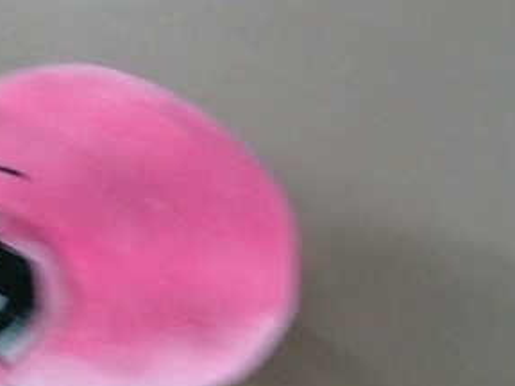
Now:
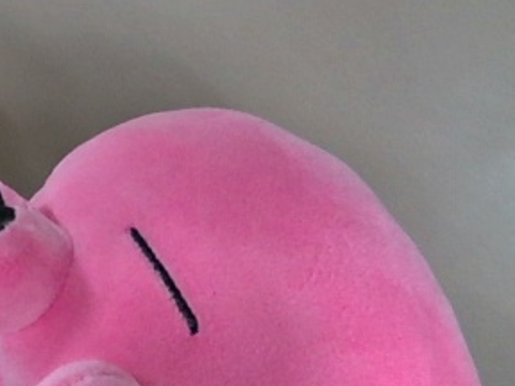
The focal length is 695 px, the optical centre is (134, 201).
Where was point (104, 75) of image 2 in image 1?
[384, 189]
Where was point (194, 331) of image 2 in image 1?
moved
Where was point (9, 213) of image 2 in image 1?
moved
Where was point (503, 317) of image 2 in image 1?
out of view
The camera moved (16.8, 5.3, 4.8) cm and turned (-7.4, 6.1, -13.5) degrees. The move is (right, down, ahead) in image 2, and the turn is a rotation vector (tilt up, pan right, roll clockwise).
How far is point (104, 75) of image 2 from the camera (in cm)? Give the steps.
Match in image 1: (384, 189)
Lens distortion: small
Without the rotation = (384, 189) rotated by (7.4, -6.1, 13.5) degrees = (311, 150)
Shift in x = 311 - 104 = 207 px
Pixels from centre = 311 - 134 = 177 px
Depth = (focal length * move right - pixels from centre * move ahead) / shift = (695 * 16.8 - 177 * 4.8) / 207 = (11676 - 849.6) / 207 = 10826.4 / 207 = 52.3 cm
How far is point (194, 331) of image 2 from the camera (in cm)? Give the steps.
Match in image 1: it moved, so can't triangulate
Estimated depth ≈ 16.3 cm
